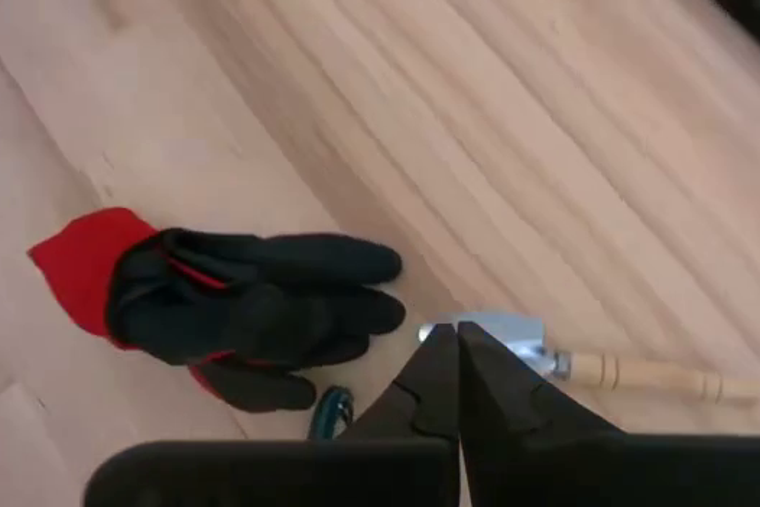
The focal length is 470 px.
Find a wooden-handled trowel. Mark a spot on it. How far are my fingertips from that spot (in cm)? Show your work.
Where the fingertips would meet: at (455, 342), depth: about 10.9 cm
Wooden-handled trowel: at (603, 370), depth: about 24.6 cm
Ahead = object depth - fingertip depth = 24.6 - 10.9 = 13.7 cm
Right of the fingertips: about 9.1 cm
Down from the fingertips: about 3.8 cm
Total distance = sqrt(ahead^2 + right^2 + down^2) = sqrt(13.7^2 + 9.1^2 + 3.8^2) = 16.9 cm
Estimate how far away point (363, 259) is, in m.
0.259
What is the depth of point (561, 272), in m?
0.269
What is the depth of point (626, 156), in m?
0.280
